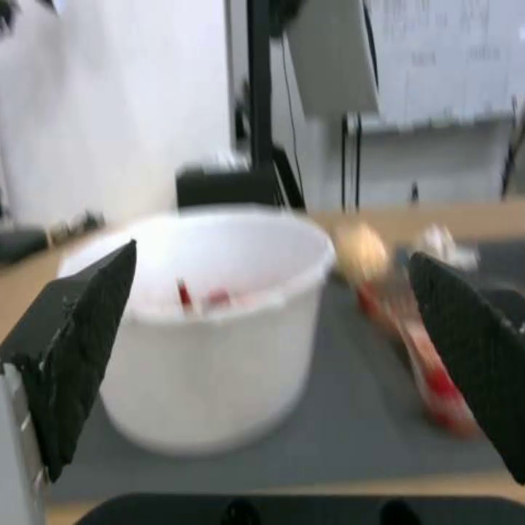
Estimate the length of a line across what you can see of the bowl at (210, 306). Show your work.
Physical size ~ 22.7 cm
Edges: (178, 213), (257, 436)
Size in pixels = sqrt((257 - 178)**2 + (436 - 213)**2) = 237 px
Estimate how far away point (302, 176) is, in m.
3.008
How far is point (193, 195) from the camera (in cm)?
72.0
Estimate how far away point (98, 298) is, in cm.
10.2
